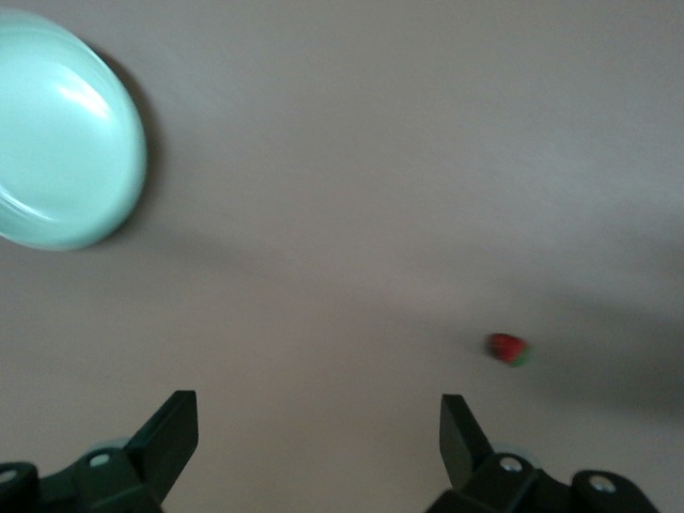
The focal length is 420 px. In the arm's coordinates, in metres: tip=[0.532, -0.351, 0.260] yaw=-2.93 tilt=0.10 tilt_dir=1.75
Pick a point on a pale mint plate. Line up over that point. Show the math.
Pale mint plate: pixel (72, 139)
Going straight down, the gripper lands at: (335, 274)
Gap right in the picture ≈ -0.248 m
Gap up in the picture ≈ 0.139 m
Picture right, in the arm's axes = (cos(yaw), sin(yaw)) = (cos(-2.93), sin(-2.93)) = (-0.978, -0.210)
Picture up, in the arm's axes = (-sin(yaw), cos(yaw)) = (0.210, -0.978)
Move = gap right · picture right + gap up · picture up = -0.248 · (-0.978, -0.210) + 0.139 · (0.210, -0.978) = (0.272, -0.084) m
Goal = tip + move = (0.532, -0.351) + (0.272, -0.084) = (0.804, -0.435) m
Length of the move = √(0.272² + (-0.084)²) = 0.285 m
Already lined up (within 0.02 m)? 0.285 ≥ 0.02, so no
